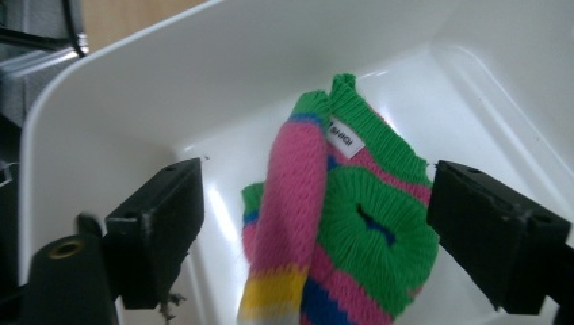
[request] Is it the case that the garment at x=339, y=217 lies farther from the camera than the spot at pixel x=505, y=263? Yes or no?
[reply] Yes
[request] Does the camera see the spot at pixel x=278, y=161 at a greater distance than the spot at pixel x=229, y=274? Yes or no?
[reply] No
